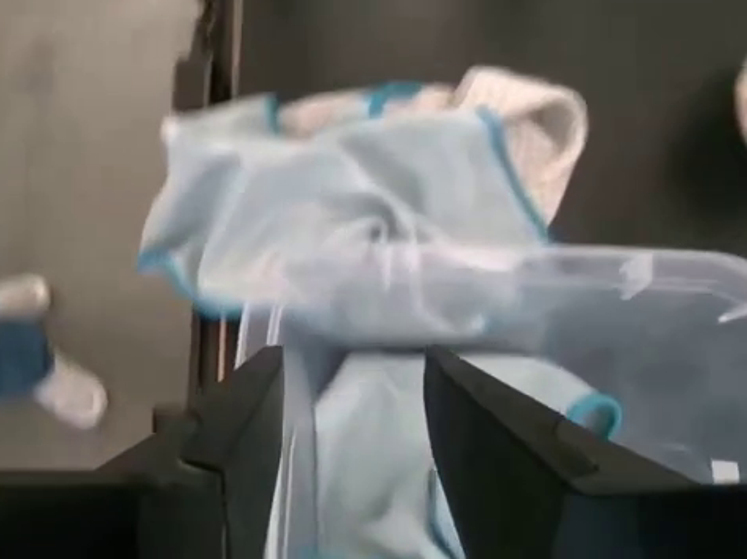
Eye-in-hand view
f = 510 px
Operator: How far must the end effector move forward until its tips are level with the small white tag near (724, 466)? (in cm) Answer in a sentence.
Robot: The approach depth from the fingertips to the small white tag near (724, 466) is about 5.0 cm.
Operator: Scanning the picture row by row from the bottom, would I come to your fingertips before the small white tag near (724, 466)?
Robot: No.
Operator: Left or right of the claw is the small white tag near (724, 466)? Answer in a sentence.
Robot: With respect to the fingers, the small white tag near (724, 466) is located on the right.
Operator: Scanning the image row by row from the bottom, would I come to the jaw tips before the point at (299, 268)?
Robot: Yes.
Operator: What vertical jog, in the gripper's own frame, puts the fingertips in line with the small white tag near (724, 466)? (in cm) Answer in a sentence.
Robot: The TCP, moving up or down in the end effector's frame to center on the small white tag near (724, 466), needs to go 7.1 cm down.
